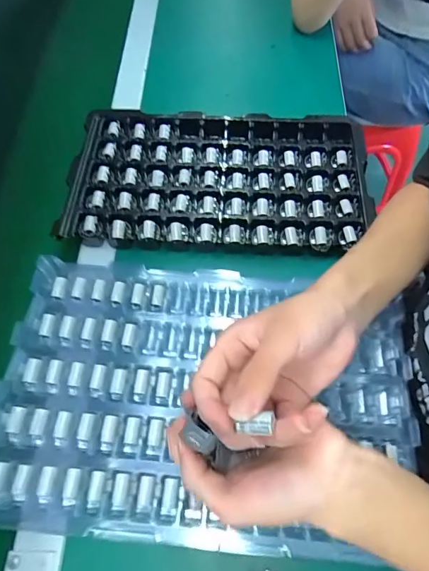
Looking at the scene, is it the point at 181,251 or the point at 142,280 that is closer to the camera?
the point at 142,280

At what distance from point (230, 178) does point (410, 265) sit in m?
0.238

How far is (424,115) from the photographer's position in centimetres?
80.3

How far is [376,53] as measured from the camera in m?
0.690

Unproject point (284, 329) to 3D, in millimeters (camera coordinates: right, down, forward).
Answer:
(45, 27, 250)

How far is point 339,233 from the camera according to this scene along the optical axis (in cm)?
44.8

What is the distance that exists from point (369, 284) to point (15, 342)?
0.324m

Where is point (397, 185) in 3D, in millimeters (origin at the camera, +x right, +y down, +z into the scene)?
(490, -270, 1017)

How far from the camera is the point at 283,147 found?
1.604ft

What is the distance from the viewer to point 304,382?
0.278 metres

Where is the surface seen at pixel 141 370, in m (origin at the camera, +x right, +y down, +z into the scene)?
(-0.066, 0.077, 0.369)

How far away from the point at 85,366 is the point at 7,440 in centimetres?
8.2

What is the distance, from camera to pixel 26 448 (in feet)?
1.124

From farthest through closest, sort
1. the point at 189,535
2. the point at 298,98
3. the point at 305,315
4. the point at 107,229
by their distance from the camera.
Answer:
the point at 298,98
the point at 107,229
the point at 189,535
the point at 305,315

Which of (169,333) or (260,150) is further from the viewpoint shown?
(260,150)

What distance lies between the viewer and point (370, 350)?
37.2 cm

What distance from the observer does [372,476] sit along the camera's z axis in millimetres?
256

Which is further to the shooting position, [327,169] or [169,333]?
[327,169]

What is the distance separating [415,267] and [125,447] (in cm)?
29.9

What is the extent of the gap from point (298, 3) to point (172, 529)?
2.311 feet

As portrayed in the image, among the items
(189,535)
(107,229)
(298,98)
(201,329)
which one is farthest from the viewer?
(298,98)

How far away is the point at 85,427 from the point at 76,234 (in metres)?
0.206

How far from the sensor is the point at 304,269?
0.426 meters
